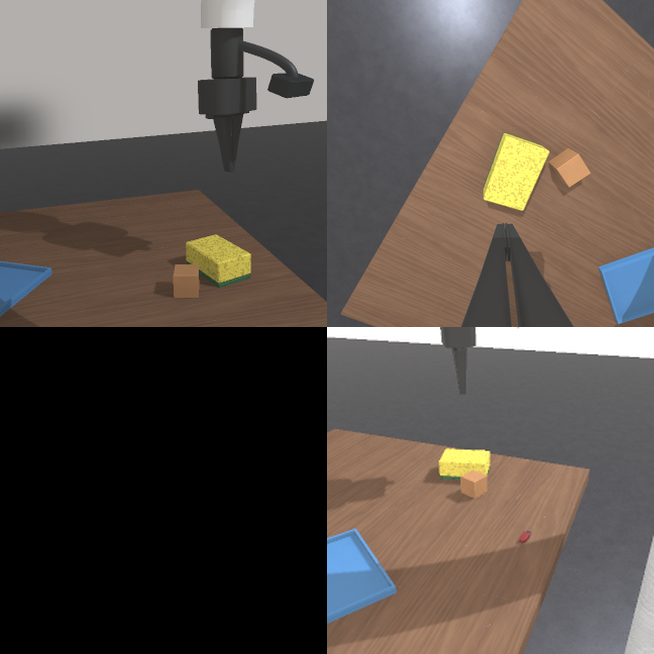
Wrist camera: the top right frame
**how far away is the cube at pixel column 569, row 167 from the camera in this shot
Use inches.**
The depth is 9.9 inches.

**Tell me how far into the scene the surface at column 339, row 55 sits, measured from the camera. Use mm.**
758 millimetres, roughly.

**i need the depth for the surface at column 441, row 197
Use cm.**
About 29.5 centimetres.

